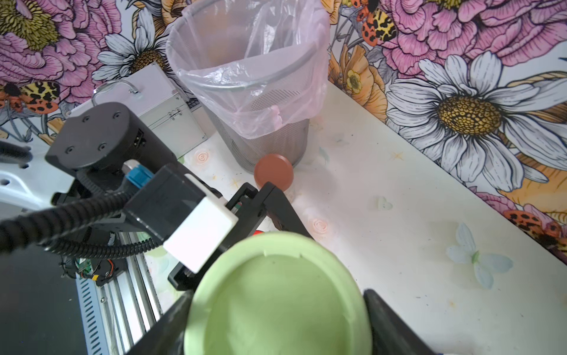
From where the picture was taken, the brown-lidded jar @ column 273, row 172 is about 0.41 m away.
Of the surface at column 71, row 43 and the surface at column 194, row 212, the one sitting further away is the surface at column 71, row 43.
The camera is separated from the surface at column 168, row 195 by 0.10 m.
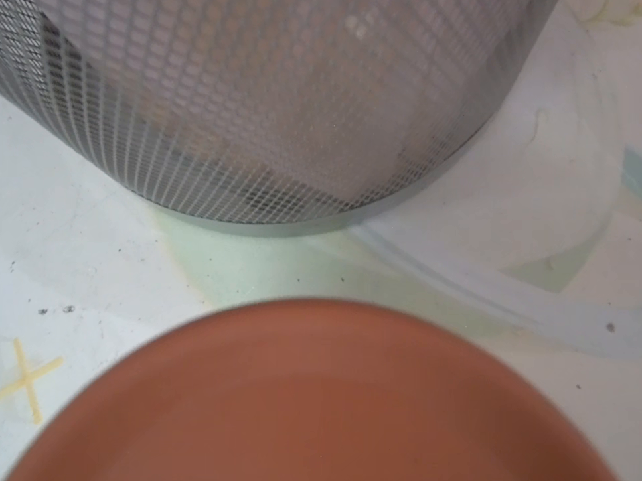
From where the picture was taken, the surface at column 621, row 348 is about 0.16 m away.
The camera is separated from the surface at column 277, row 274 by 0.17 m.
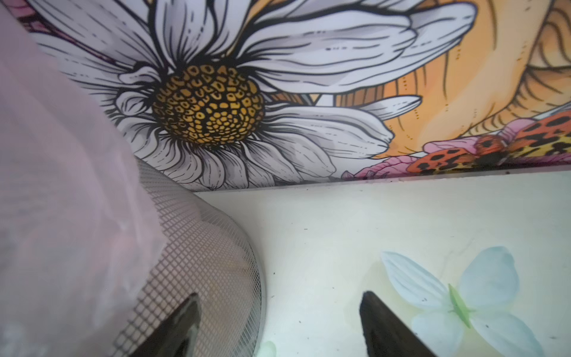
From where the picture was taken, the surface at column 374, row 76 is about 0.13 m away.
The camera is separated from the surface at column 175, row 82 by 0.14 m.
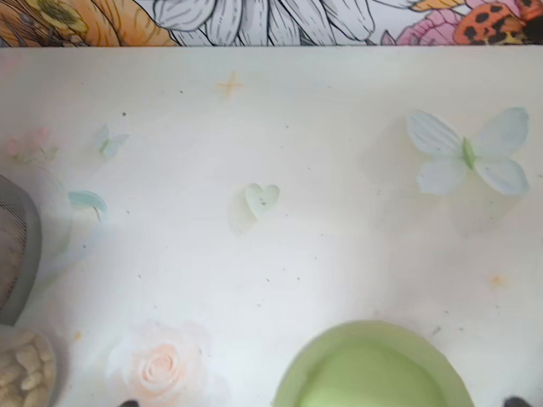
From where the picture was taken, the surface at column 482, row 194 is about 0.28 m away.
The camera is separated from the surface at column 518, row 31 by 0.32 m.
